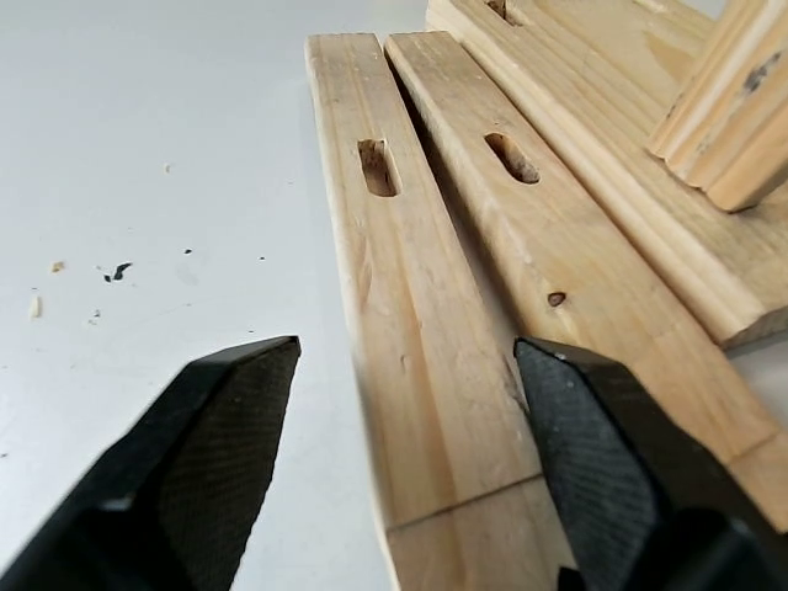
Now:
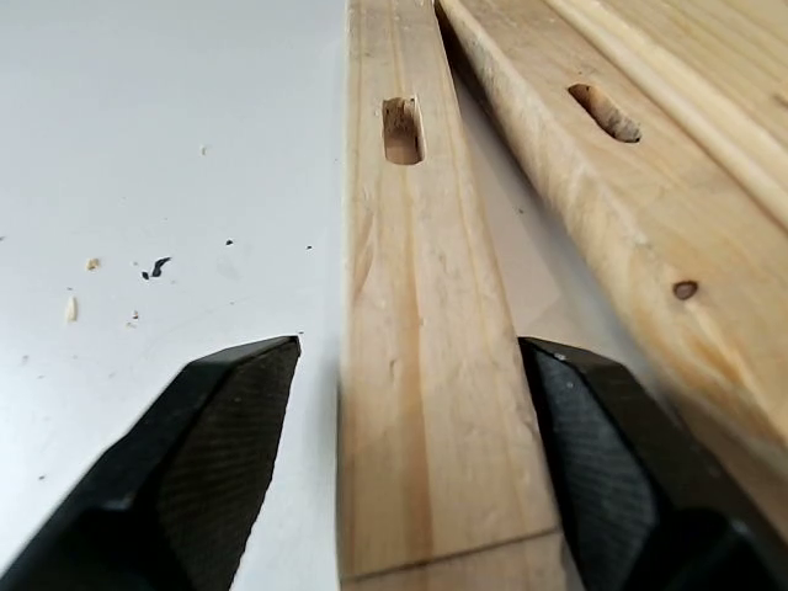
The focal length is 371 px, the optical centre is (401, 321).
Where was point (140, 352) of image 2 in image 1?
[101, 347]
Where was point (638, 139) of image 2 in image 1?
[537, 181]
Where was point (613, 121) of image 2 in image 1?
[520, 165]
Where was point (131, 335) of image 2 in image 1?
[92, 331]
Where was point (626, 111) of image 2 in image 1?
[529, 157]
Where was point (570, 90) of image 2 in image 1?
[486, 138]
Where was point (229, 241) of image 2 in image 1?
[188, 250]
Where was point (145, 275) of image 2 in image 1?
[107, 278]
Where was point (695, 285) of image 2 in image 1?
[563, 295]
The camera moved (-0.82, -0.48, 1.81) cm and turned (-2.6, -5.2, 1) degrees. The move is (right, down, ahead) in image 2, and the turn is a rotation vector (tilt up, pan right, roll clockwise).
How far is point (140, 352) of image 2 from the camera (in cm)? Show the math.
Same point in image 1: (101, 347)
Lens distortion: small
With the camera's turn undone = (101, 347) rotated by (2.6, 5.2, -1) degrees = (154, 334)
Shift in y = 334 - 352 = -18 px
Pixels from centre = 334 - 321 = 13 px
Depth = (focal length * move down - pixels from centre * move ahead) / shift = (371 * (-0.48) - 13 * 1.81) / (-18) = (-178.08 - 23.53) / (-18) = -201.61 / (-18) = 11.2 cm
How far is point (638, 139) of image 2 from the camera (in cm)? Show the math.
Same point in image 1: (537, 181)
Lens distortion: small
With the camera's turn undone = (537, 181) rotated by (2.6, 5.2, -1) degrees = (577, 153)
Shift in x = 577 - 638 = -61 px
Pixels from centre = 577 - 401 = 176 px
Depth = (focal length * move right - pixels from centre * move ahead) / shift = (371 * (-0.82) - 176 * 1.81) / (-61) = (-304.22 - 318.56) / (-61) = -622.78 / (-61) = 10.2 cm
